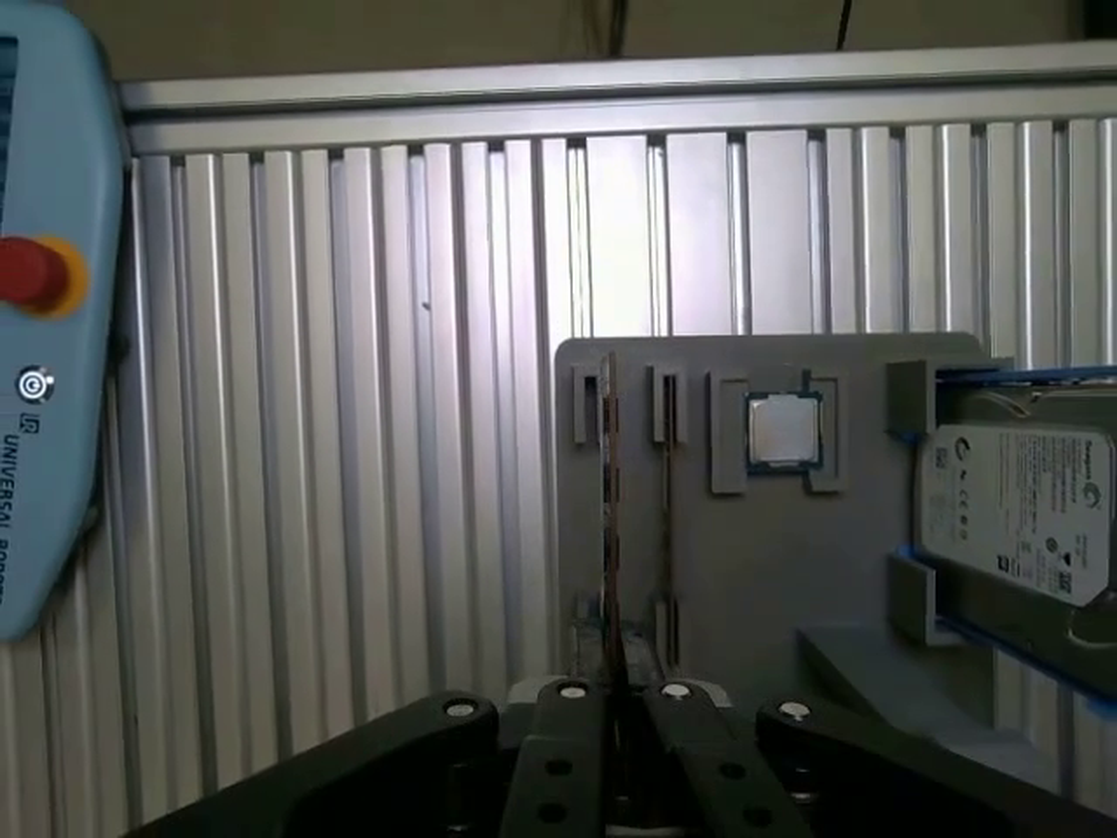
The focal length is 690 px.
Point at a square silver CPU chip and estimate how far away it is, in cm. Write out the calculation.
Location: (786, 423)
Edge pixels: (784, 393), (784, 468)
Apparent size = 468 − 393 = 75 px
True size ≈ 3.5 cm
Distance from the camera = focal length × true size ÷ apparent size = 690 × 3.5 ÷ 75 = 32.2 cm
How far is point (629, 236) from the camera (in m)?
0.337
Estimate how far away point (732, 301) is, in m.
0.337
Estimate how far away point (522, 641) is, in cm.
34.5
